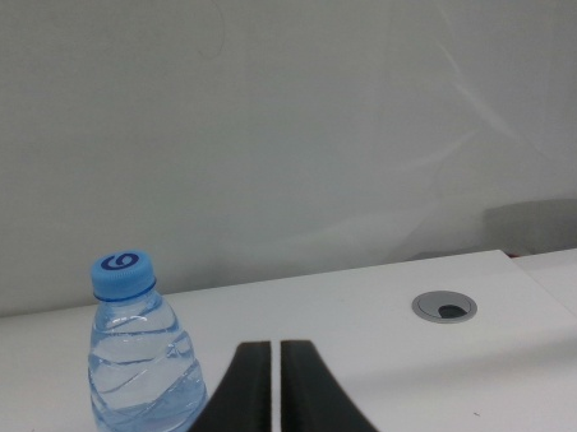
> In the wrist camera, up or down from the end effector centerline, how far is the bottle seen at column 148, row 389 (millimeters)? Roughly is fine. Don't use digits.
down one hundred three millimetres
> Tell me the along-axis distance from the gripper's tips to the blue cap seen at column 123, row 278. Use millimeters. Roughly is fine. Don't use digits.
one hundred fifty-one millimetres
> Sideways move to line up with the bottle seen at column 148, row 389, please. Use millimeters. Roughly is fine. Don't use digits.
left sixty-one millimetres
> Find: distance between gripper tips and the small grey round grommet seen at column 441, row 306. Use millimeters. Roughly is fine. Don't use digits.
four hundred forty-nine millimetres
